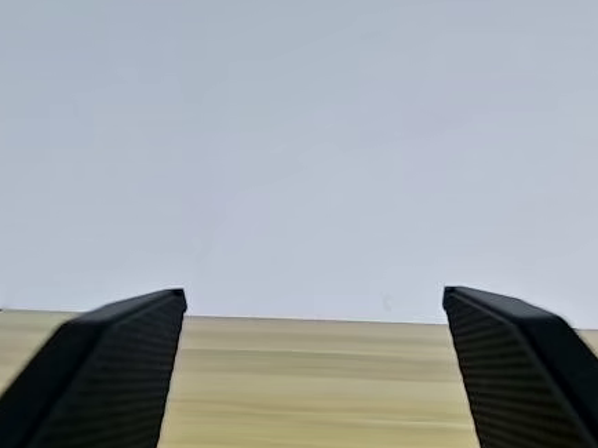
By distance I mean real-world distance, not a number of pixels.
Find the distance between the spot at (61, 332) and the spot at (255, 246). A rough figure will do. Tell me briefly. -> Somewhere around 53 centimeters.
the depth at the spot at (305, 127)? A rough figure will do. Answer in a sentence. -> The depth is 57 centimeters.
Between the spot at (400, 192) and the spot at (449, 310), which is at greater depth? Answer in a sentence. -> The spot at (400, 192) is more distant.
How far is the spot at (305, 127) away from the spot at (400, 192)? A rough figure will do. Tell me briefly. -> Just about 15 centimeters.
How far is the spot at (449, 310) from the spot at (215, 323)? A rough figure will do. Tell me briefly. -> Roughly 54 centimeters in a straight line.
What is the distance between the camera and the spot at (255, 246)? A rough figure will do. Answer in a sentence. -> It's 59 centimeters away.
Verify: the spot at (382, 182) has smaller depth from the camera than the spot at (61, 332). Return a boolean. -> false
